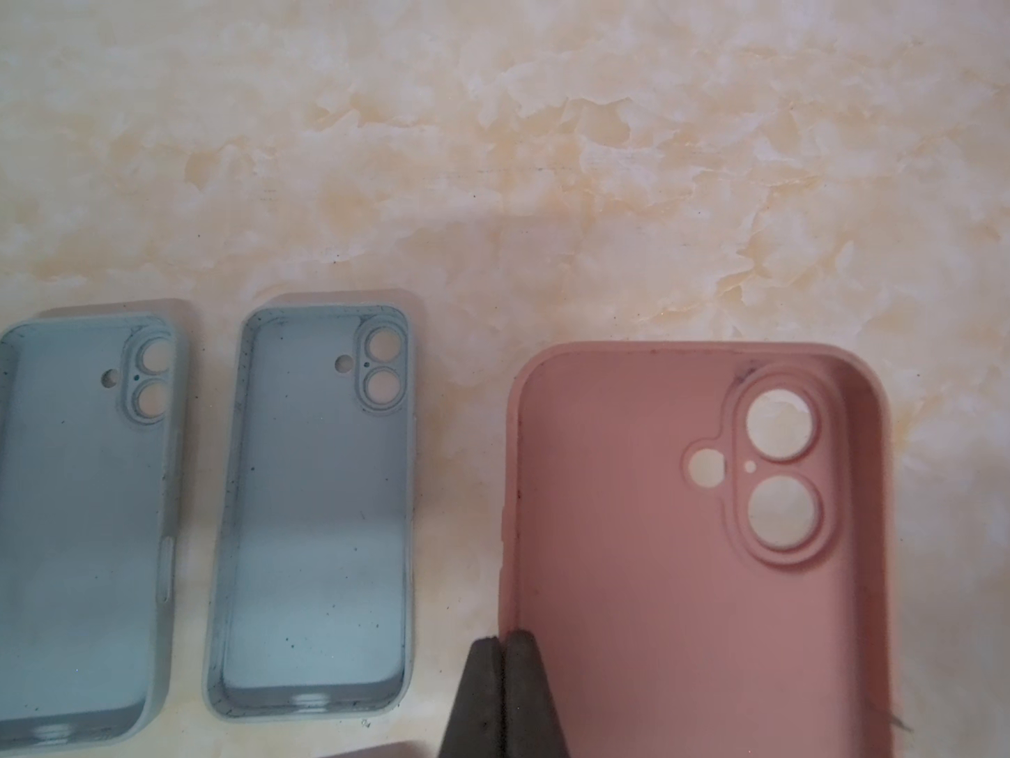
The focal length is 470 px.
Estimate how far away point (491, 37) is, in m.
0.256
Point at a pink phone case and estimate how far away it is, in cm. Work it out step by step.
Pixel: (716, 643)
Edges: (501, 589), (887, 589)
Size in the image = 887 - 501 = 386 px
Physical size: about 7.6 cm
Distance = focal length * physical size / size in the image = 470 * 7.6 / 386 = 9.3 cm
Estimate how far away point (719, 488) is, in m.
0.099
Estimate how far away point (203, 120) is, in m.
0.232
